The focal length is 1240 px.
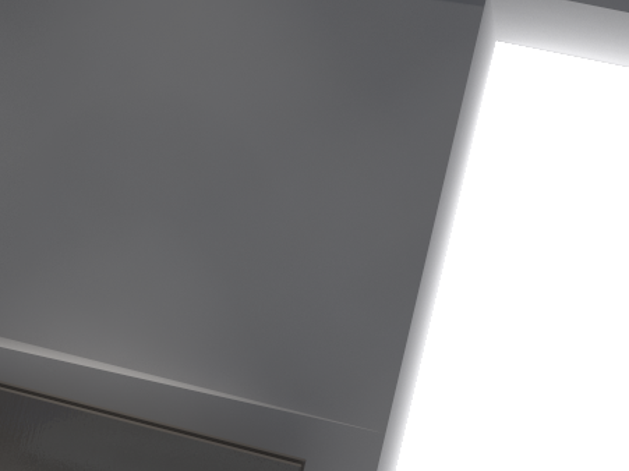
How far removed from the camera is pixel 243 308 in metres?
3.08

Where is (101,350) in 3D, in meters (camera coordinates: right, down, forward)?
(-0.55, 0.29, 3.14)

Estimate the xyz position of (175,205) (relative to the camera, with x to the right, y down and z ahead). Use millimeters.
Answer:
(-349, -74, 3095)

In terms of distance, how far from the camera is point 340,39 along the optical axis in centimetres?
301

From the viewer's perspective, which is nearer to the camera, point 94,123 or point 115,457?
point 115,457

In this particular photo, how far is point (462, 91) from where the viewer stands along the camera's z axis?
2.97 meters

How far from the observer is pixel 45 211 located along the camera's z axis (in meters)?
3.15

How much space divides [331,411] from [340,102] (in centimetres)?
76

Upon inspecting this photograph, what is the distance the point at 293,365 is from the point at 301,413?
0.39 ft

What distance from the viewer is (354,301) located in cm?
303

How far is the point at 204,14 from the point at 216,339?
80 cm

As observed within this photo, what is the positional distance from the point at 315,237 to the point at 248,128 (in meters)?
0.31

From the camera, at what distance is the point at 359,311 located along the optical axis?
9.94ft

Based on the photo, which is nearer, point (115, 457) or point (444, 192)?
point (115, 457)

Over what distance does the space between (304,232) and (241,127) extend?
300 millimetres

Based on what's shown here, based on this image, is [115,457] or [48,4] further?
[48,4]

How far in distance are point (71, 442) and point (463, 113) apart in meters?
1.27

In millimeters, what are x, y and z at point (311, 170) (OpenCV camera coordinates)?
(-7, -157, 3037)

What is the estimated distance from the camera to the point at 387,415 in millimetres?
3028

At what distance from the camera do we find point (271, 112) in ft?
10.00

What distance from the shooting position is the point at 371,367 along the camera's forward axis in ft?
9.94
